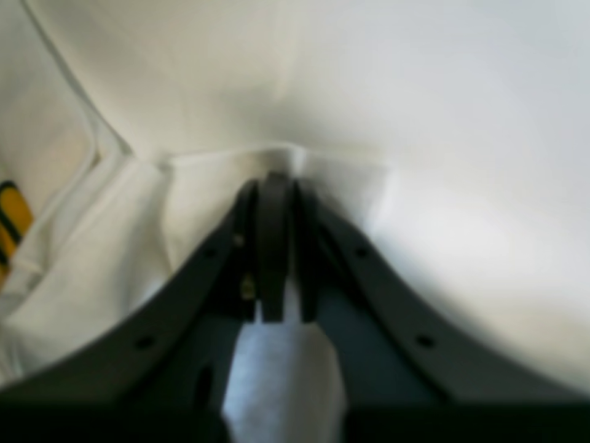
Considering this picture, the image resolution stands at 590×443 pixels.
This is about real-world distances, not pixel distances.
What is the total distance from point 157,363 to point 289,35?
10.0 cm

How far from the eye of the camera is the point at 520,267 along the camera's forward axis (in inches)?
3.77

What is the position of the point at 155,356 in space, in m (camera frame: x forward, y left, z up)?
(0.053, 0.022, -0.022)

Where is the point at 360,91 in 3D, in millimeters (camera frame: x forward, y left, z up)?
(104, -20, 40)

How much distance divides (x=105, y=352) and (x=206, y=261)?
0.030m

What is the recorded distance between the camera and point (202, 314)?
0.215 ft

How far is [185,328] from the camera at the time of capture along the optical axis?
60 millimetres

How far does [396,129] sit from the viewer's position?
0.338 feet

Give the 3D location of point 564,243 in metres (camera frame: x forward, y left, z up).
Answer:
(0.091, -0.072, -0.006)

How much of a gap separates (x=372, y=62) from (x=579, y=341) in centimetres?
9.9

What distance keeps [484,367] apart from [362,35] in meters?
0.092

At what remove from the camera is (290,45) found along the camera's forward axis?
0.351ft

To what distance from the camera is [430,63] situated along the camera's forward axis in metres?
0.096

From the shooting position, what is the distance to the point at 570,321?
0.309ft

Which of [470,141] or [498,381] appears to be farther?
[470,141]

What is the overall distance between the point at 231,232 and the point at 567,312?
0.095 meters

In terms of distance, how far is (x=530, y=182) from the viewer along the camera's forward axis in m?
0.092

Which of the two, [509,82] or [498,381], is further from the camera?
[509,82]

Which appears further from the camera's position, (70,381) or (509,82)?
(509,82)

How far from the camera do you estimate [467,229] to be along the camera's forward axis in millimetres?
99

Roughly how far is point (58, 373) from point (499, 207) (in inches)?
4.20
